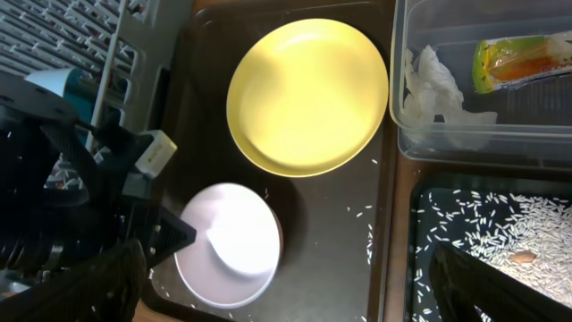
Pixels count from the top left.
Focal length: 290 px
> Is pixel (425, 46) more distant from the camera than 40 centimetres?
no
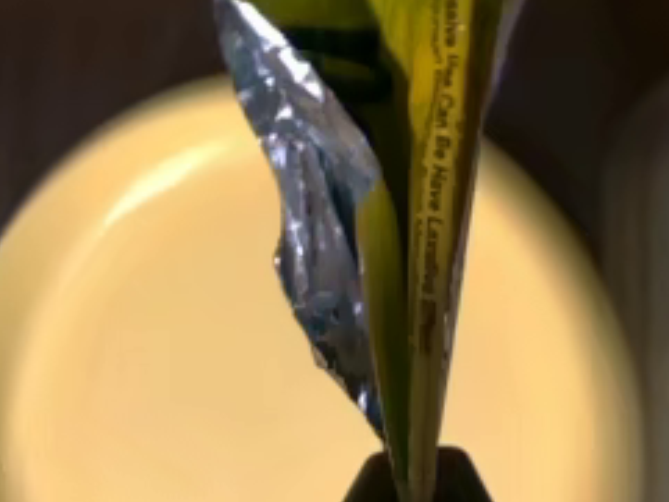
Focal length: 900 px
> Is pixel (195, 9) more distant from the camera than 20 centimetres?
yes
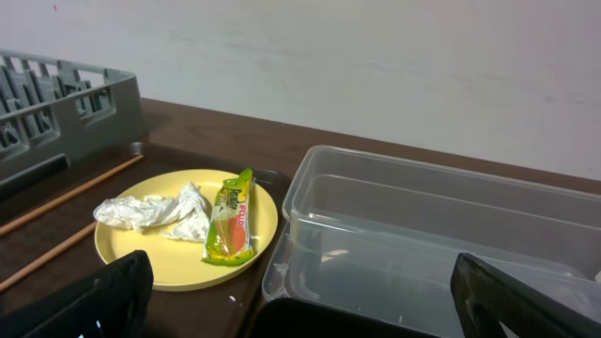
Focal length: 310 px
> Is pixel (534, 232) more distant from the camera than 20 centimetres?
yes
